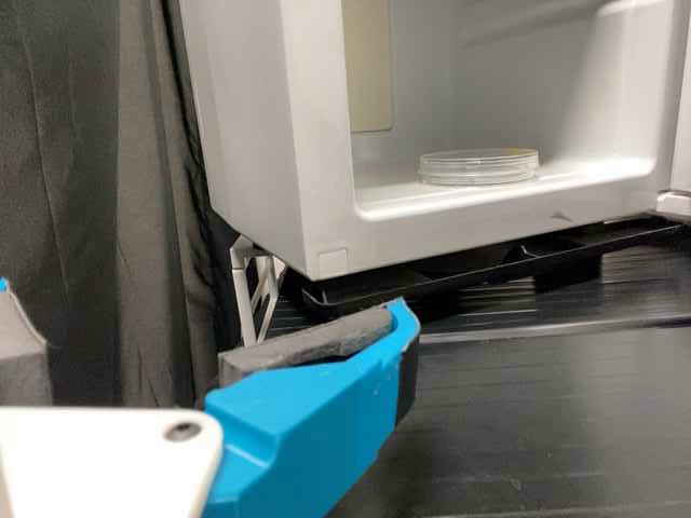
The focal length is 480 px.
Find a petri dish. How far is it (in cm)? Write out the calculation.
Position in the image: (488, 166)
Endpoints: (419, 166), (537, 166)
Apparent span = 537 − 419 = 118 px
Actual span ≈ 8.8 cm
Depth = focal length × actual span / apparent span = 480 × 8.8 / 118 = 35.8 cm
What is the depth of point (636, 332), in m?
0.28
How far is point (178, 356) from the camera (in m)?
0.74
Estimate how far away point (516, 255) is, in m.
0.35
